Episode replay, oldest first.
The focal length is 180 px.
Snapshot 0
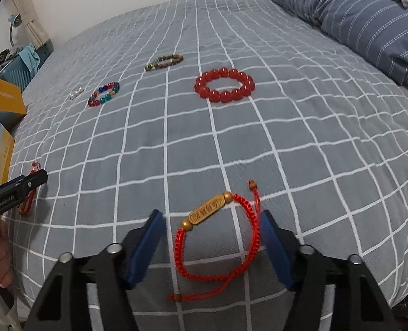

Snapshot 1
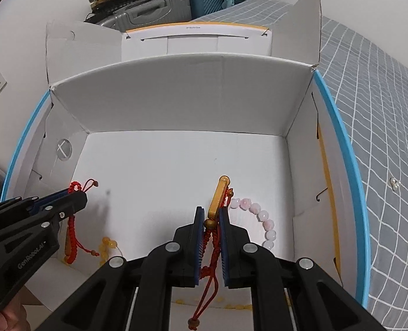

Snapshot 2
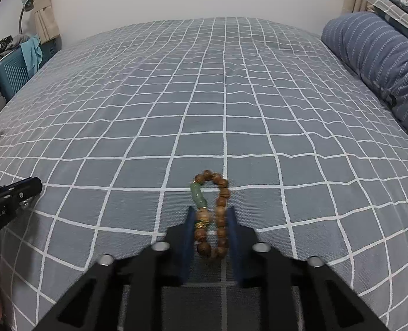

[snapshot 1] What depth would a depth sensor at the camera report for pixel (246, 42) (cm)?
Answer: approximately 31.0 cm
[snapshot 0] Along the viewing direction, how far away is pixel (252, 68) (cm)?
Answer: approximately 22.3 cm
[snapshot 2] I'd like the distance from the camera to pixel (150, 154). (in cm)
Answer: approximately 17.0 cm
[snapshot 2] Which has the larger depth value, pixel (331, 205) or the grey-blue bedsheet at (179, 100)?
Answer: the grey-blue bedsheet at (179, 100)
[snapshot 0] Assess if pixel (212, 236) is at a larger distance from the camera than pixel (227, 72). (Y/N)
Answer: N
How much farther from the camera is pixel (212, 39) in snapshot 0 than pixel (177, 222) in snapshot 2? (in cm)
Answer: 21.4 cm
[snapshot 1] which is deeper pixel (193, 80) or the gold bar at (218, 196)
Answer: pixel (193, 80)
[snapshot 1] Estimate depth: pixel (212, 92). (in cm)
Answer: approximately 18.4 cm
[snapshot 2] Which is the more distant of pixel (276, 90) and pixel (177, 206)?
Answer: pixel (276, 90)
